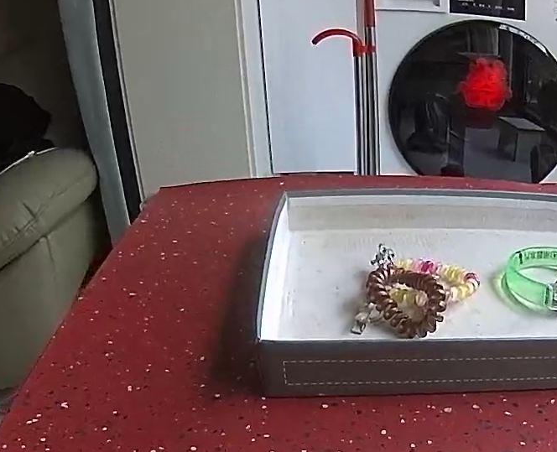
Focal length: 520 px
[request] Find the distance between the spot at 246,306 and the camera. I need it in inches.
[reply] Close to 13.6 inches.
[request] Tell me how far into the scene the spot at 200,45 sits, measured from the camera. I need it in inches.
[reply] Roughly 39.5 inches from the viewpoint.
[request] Judging from the image, how far is the spot at 246,306 from the spot at 165,59 in inches?
[reply] It comes to 32.1 inches.
[request] Compute the depth of the spot at 316,157 in camera coordinates. I need it in inches.
[reply] 55.5 inches from the camera.
